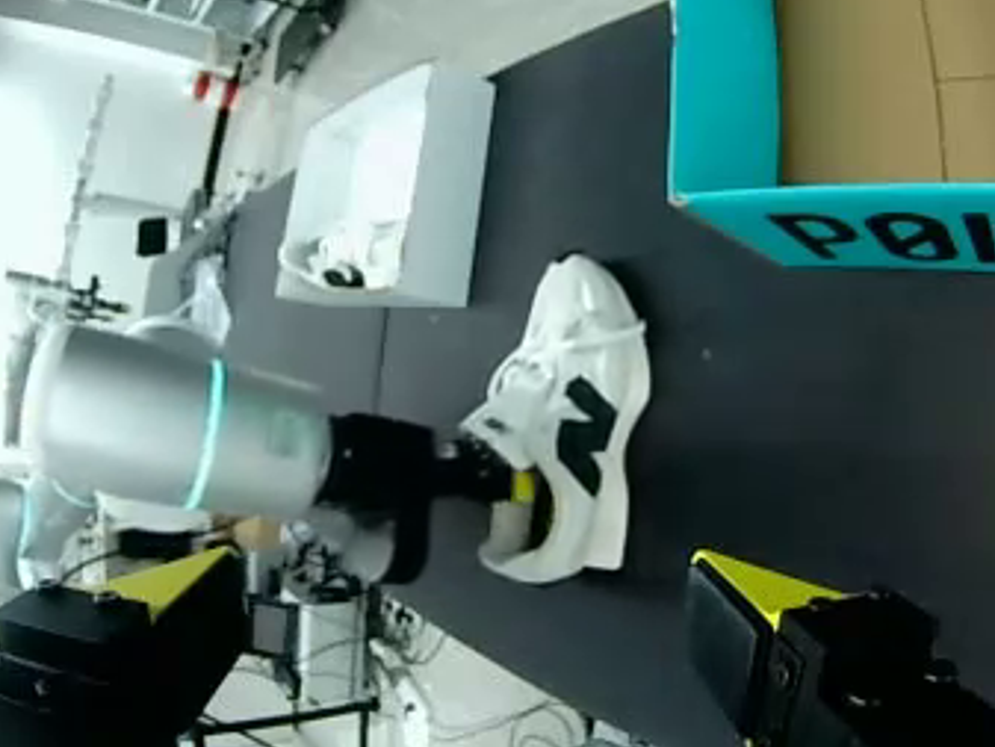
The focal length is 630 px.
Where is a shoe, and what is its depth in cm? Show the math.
Location: (559, 414)
Edge pixels: (528, 582), (578, 259)
Apparent size = sqrt((578 - 528)^2 + (582 - 259)^2) = 327 px
True size ≈ 28.0 cm
Distance from the camera = focal length * true size / apparent size = 630 * 28.0 / 327 = 53.9 cm
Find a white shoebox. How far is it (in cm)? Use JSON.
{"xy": [349, 184], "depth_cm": 99.9}
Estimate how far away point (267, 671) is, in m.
2.175
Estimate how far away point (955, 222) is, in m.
0.252
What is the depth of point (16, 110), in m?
3.788
